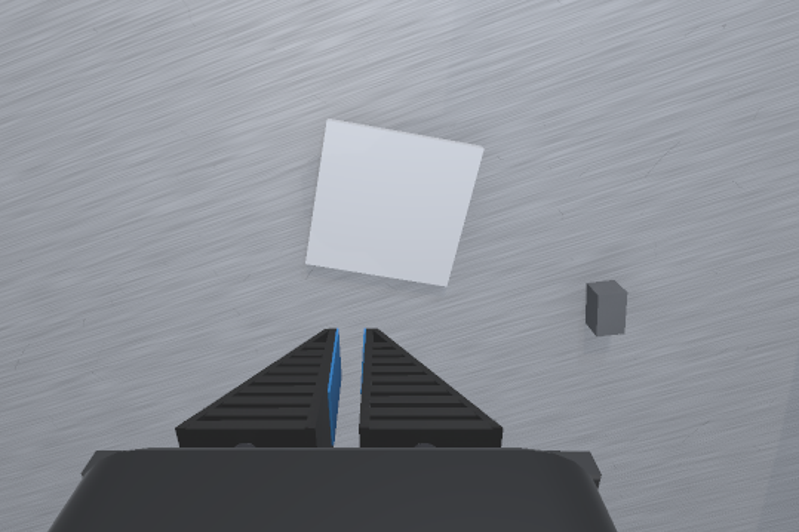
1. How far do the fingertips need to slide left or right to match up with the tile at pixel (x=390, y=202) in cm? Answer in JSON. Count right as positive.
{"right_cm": 1.5}
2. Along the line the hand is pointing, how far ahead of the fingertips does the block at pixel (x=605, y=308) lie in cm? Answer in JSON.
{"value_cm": 14.8}
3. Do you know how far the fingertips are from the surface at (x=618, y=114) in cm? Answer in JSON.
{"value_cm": 23.3}
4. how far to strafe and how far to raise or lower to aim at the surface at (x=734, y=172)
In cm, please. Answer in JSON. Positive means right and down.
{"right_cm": 23.5, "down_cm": -0.5}
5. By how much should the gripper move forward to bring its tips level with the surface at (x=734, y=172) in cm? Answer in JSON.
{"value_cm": 17.0}
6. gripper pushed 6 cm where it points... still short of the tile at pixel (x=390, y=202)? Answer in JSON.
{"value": true}
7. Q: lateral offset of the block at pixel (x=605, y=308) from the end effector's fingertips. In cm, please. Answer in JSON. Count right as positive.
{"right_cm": 16.0}
